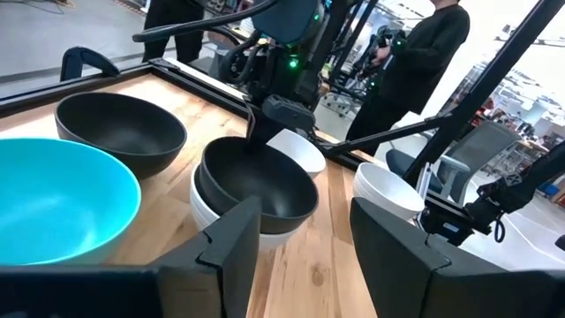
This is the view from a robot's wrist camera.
Is 20 centimeters more than the distance from the fingertips to the teal bowl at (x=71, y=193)?
Answer:
no
